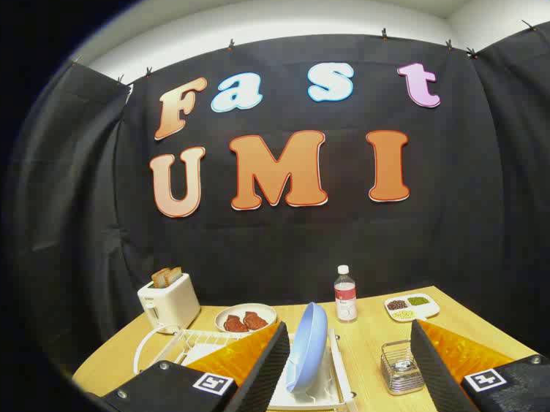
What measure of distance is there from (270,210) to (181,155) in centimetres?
46.1

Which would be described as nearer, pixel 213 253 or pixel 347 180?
pixel 347 180

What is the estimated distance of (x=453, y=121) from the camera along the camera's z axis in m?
0.71

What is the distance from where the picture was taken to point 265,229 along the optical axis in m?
0.84

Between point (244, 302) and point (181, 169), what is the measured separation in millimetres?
640

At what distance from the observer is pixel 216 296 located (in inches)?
34.67

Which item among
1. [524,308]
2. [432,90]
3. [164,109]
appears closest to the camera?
[524,308]

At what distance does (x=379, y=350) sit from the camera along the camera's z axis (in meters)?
0.39

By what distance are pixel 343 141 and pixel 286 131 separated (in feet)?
0.69

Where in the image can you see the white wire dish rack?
(319, 393)

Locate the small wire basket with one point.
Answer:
(402, 367)

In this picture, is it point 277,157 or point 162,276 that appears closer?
point 162,276

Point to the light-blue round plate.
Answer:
[306, 345]

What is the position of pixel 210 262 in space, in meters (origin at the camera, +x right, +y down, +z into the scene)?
(-0.260, 0.238, 0.883)

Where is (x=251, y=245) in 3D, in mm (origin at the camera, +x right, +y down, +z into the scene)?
(-86, 159, 847)

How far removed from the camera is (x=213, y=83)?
91.2 cm

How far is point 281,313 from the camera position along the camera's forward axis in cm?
67.9

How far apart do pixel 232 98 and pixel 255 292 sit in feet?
2.86

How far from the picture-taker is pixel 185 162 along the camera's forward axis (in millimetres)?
910

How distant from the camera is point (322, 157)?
0.81 metres
